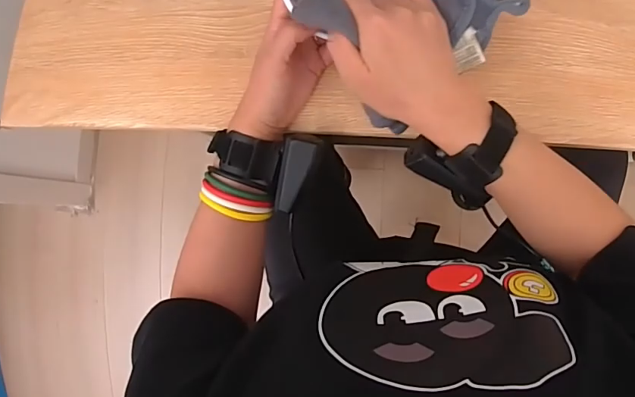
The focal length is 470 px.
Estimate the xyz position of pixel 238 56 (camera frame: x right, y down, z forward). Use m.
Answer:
(-0.081, -0.134, 0.436)

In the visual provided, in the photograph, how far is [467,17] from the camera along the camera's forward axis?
330mm

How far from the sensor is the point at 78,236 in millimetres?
1362

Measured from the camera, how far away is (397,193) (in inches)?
47.21

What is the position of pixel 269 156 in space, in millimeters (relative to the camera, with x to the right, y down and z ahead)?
(-42, -35, 403)

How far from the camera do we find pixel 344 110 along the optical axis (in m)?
0.43

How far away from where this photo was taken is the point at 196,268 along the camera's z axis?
1.335 feet

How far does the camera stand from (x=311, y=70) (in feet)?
1.35

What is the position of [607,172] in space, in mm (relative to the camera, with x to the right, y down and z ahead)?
(416, -35, 579)

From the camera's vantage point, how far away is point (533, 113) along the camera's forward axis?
1.294ft

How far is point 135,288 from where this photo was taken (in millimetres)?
1348

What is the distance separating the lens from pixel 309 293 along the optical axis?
0.34 metres

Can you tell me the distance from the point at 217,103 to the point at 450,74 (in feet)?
0.74
